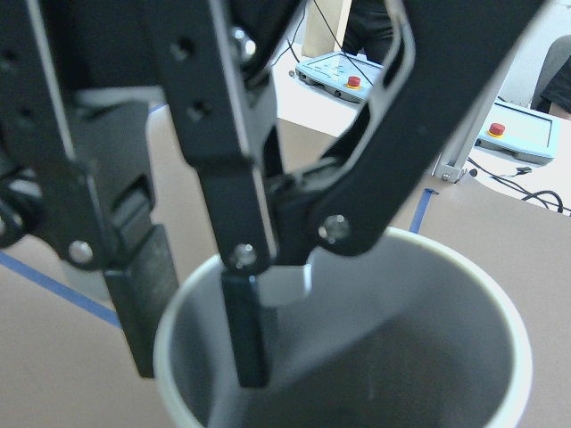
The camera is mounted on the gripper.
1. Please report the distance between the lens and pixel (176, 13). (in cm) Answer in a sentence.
I'd estimate 6.2 cm.
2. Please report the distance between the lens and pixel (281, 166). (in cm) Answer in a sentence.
I'd estimate 10.5 cm.
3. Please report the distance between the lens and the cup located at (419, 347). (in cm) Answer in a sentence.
I'd estimate 13.6 cm.
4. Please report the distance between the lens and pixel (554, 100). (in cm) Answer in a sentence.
I'd estimate 123.5 cm.
